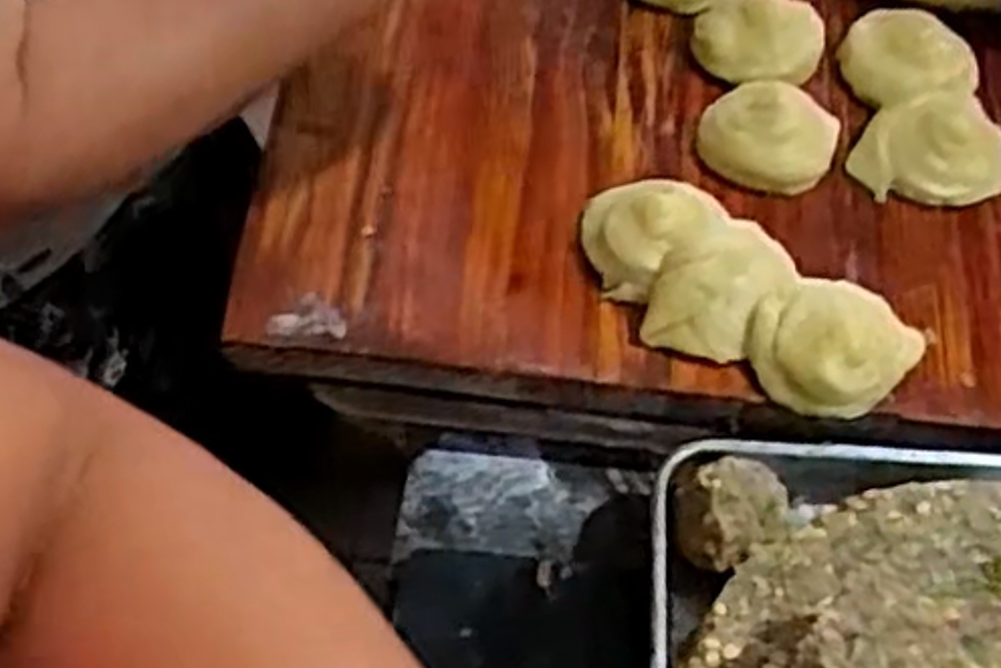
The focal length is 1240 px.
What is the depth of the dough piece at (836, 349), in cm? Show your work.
Edge pixels: (746, 348), (926, 348)
Real span ≈ 9.9 cm
Span in pixels = 926 - 746 = 180 px
Depth = focal length × real span / span in pixels = 1240 × 9.9 / 180 = 68.2 cm
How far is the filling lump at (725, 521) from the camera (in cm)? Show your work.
Edge pixels: (673, 514), (792, 514)
Real span ≈ 6.2 cm
Span in pixels = 792 - 673 = 119 px
Depth = focal length × real span / span in pixels = 1240 × 6.2 / 119 = 64.6 cm
